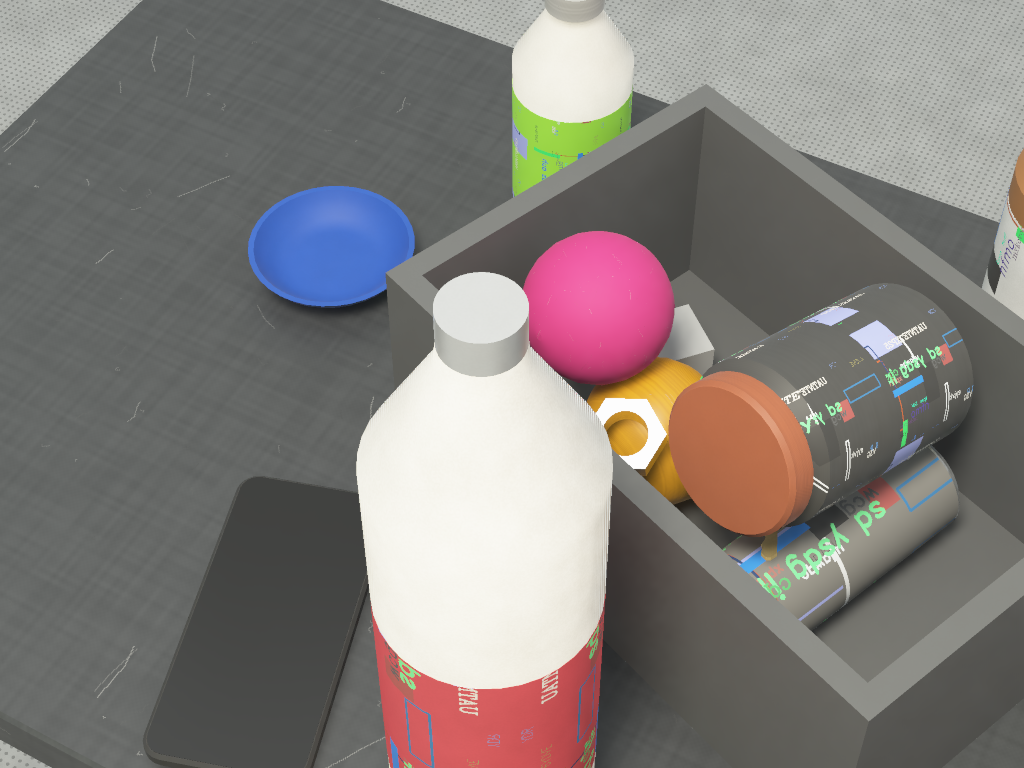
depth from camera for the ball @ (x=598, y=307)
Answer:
About 83.9 centimetres.
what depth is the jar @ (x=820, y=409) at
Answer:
Approximately 77.9 centimetres.
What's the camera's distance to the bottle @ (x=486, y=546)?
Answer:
Roughly 61.9 centimetres from the viewpoint.
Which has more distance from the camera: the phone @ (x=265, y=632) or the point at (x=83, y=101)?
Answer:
I think the point at (x=83, y=101).
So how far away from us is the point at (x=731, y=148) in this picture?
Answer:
That's 93.2 centimetres.
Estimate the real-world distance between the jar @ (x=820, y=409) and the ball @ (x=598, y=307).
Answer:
Looks like 11.6 centimetres.
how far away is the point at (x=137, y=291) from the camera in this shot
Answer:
It's about 101.7 centimetres away.
